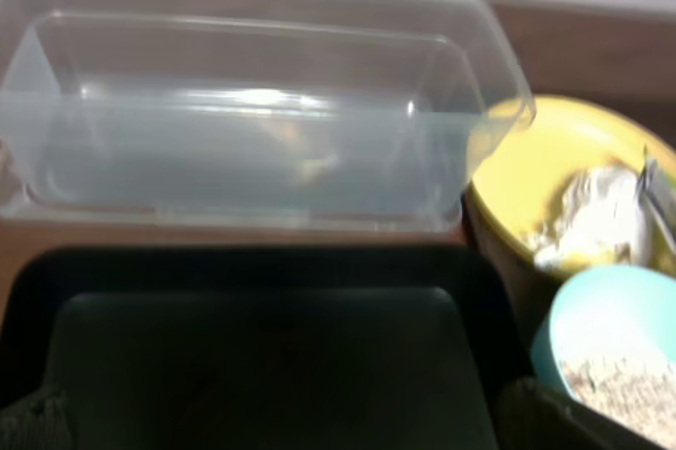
Prompt: The yellow plate seen at (580,137) sits on which side of the fingers, left or right?
Response: Right

Prompt: Euclidean distance, fingertips → the rice seen at (632,388)? Say it as you would aloud.
Response: Twenty-seven centimetres

Prompt: Tell me the sideways offset of the blue bowl seen at (626,310) relative to the end effector. Say it as you would aloud.
Response: Right by twenty-one centimetres

Prompt: Camera distance of the yellow plate seen at (580,137)? Say it as you would aloud.
Response: Forty centimetres

